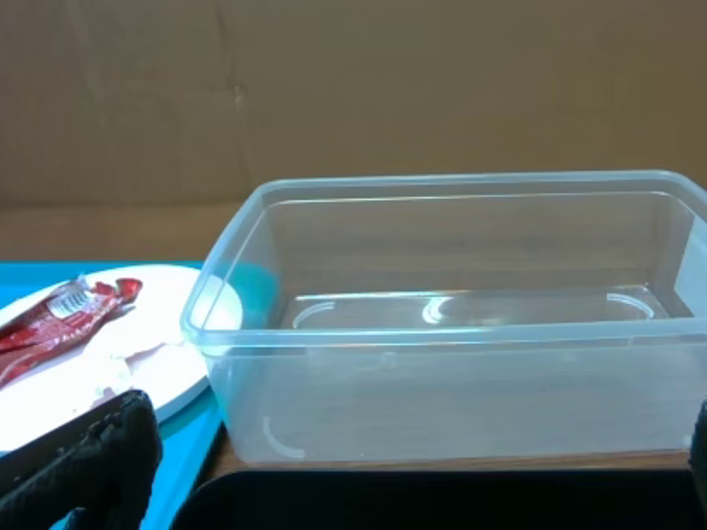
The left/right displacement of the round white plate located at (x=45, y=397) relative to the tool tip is 0.235 m left.
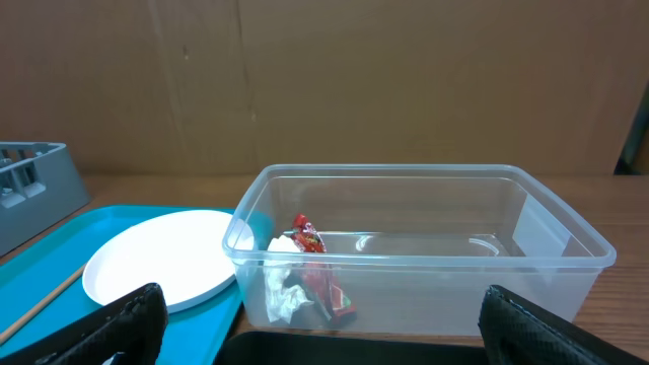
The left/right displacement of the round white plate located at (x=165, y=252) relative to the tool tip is 0.197 m left.
